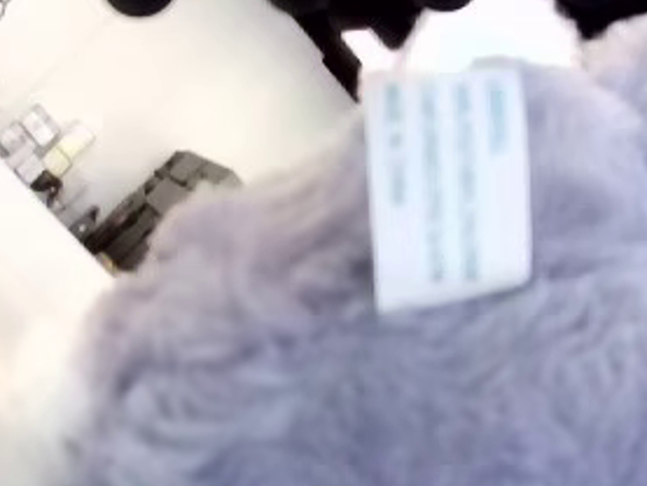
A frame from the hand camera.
Prompt: Do you have the white sewn tag in sight? Reply YES or NO.
Response: YES

